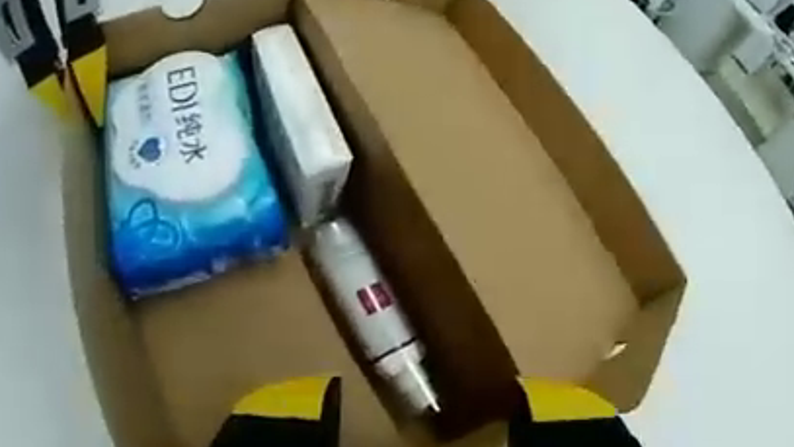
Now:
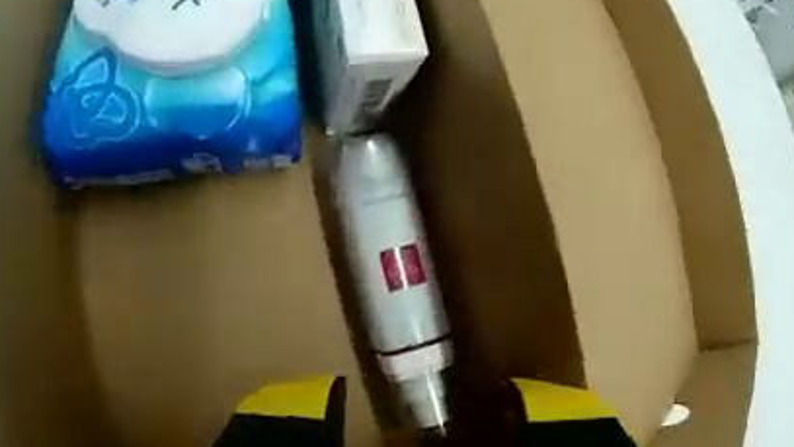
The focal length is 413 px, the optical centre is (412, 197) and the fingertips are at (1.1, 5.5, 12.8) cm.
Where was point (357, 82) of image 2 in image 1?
[314, 187]
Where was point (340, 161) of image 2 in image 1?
[316, 241]
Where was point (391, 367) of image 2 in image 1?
[383, 368]
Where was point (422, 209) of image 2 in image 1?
[377, 259]
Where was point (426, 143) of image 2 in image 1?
[368, 215]
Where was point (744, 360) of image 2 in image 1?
[672, 297]
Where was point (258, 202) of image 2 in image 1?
[266, 280]
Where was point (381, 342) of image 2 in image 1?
[371, 352]
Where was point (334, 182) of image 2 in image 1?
[315, 255]
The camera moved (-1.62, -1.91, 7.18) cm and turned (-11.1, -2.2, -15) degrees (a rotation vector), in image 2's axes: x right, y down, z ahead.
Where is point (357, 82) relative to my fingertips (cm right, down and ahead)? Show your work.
In image 1: (314, 187)
Lens distortion: small
Without the rotation = (314, 187) rotated by (11.1, 2.2, 15) degrees = (344, 83)
Parallax in x = 344 - 357 = -13 px
Pixels from centre = 344 - 412 = -68 px
Depth = (focal length * move right - pixels from centre * move ahead) / parallax = (413 * (-1.62) - (-68) * 7.18) / (-13) = (-669.06 - (-488.24)) / (-13) = -180.82 / (-13) = 13.9 cm
Right of the camera = (x - centre x) * depth / focal length = (357 - 412) * 13.9 / 413 = -1.9 cm
Down from the camera = (y - centre y) * depth / focal length = (82 - 197) * 13.9 / 413 = -3.9 cm
Offset = (right, down, depth) - fingertips = (-1.9, -3.9, 13.9) - (1.1, 5.5, 12.8) = (-3.0, -9.4, 1.1) cm
If I closed now, would that point be between the fingertips? no
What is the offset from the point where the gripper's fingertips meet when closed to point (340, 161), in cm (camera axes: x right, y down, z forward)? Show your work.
In image 1: (316, 241)
Lens distortion: too large to triangulate
Depth by eye ≈ 15.4 cm
Right of the camera = (x - centre x) * depth / focal length = (340 - 412) * 15.4 / 413 = -2.7 cm
Down from the camera = (y - centre y) * depth / focal length = (161 - 197) * 15.4 / 413 = -1.3 cm
Offset = (right, down, depth) - fingertips = (-2.7, -1.3, 15.4) - (1.1, 5.5, 12.8) = (-3.8, -6.8, 2.6) cm
If I closed now, would that point be between the fingertips? no
